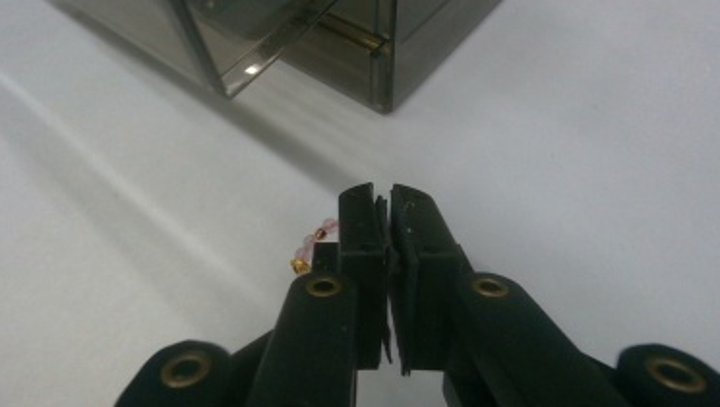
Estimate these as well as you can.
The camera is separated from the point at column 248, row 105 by 192 mm.
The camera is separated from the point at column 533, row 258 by 151 mm.
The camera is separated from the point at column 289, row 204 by 164 mm.
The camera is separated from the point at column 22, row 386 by 130 mm.
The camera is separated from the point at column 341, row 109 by 189 mm.
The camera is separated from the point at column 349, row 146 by 178 mm.
